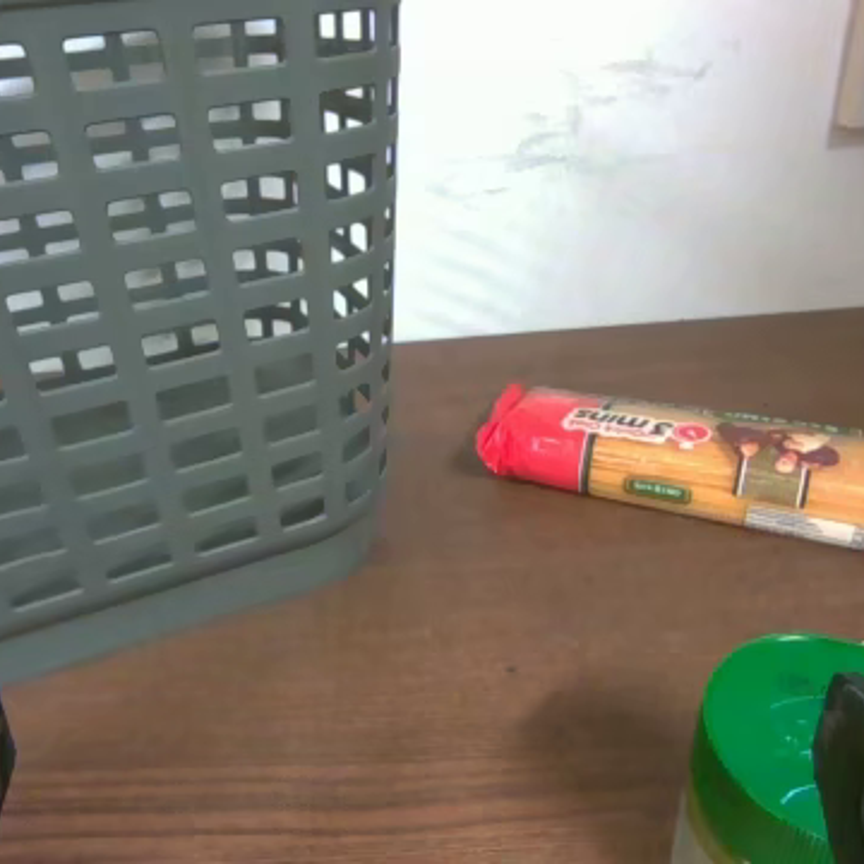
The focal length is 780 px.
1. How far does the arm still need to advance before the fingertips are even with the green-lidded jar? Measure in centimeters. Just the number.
5.1
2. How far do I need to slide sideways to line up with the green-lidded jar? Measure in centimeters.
right 7.5
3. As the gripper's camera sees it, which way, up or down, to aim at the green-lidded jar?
down
